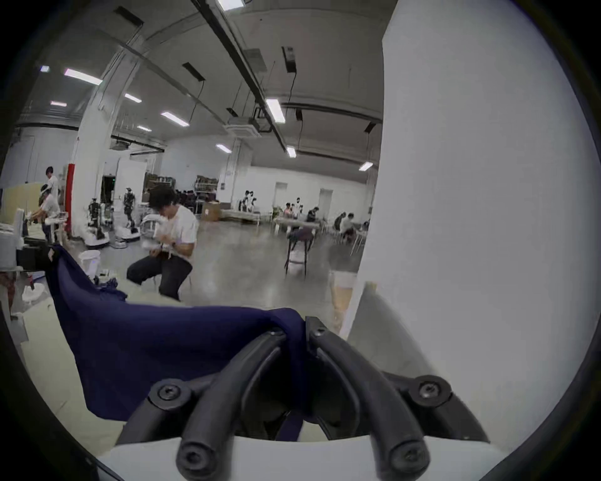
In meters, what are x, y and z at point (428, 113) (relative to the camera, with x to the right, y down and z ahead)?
(0.562, -0.560, 0.514)

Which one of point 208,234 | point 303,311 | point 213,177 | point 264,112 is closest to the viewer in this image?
point 303,311

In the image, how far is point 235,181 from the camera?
7279mm

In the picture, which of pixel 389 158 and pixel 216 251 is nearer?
pixel 389 158

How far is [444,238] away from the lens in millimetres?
440

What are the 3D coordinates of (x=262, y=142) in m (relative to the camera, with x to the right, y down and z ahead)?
(-1.702, -4.353, 7.031)

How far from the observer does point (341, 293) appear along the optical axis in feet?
8.38

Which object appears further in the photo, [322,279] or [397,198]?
[322,279]

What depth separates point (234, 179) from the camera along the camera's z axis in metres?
7.27

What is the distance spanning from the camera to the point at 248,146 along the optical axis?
7.05m

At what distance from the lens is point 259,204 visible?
24.407 feet

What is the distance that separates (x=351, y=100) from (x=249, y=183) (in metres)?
5.21

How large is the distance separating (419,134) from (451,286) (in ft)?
2.23

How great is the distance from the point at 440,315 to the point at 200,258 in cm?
357.7

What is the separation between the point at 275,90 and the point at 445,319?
6321 millimetres

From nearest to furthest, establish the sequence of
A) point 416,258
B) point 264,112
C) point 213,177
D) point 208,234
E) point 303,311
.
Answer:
point 416,258, point 303,311, point 264,112, point 208,234, point 213,177

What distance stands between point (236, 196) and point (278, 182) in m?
1.97

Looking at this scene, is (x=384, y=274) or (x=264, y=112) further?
(x=264, y=112)

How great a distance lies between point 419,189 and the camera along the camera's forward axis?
62.6 centimetres

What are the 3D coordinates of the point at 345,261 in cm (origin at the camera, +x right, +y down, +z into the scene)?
(117.6, 53.2, 452.7)

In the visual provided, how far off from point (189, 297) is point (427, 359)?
91.09 inches

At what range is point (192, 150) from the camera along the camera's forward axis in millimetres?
6975

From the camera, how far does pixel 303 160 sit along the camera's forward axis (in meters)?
7.16
